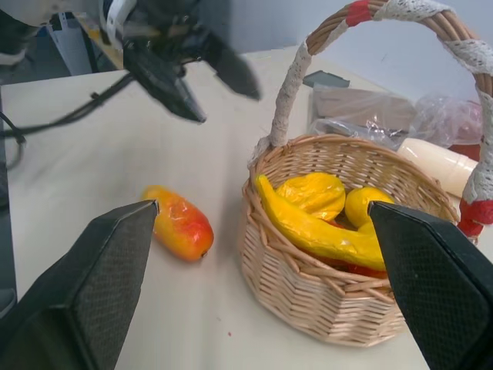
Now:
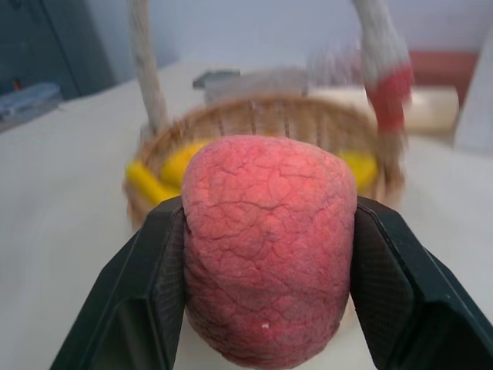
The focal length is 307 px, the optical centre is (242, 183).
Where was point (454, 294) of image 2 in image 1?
on the gripper
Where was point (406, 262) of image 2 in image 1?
on the gripper
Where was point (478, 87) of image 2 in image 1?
out of view
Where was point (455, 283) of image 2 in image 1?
on the gripper
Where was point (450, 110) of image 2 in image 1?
out of view
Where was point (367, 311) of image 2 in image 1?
on the gripper
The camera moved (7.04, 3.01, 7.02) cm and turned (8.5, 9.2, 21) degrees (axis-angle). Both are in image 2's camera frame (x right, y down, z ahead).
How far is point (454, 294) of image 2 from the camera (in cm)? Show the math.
In image 1: it moves with the camera, so can't triangulate
Depth ≈ 5.7 cm
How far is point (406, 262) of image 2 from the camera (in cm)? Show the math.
In image 1: it moves with the camera, so can't triangulate
Depth ≈ 6.0 cm
